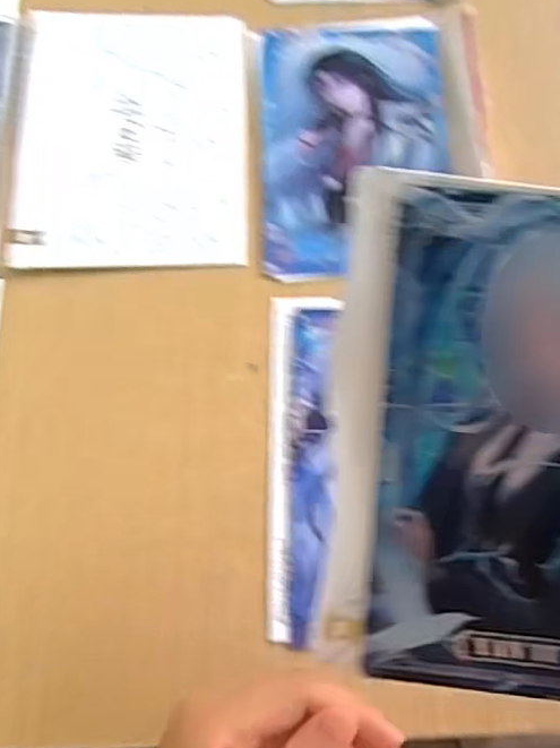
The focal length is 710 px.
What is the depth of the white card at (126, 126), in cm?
41.6
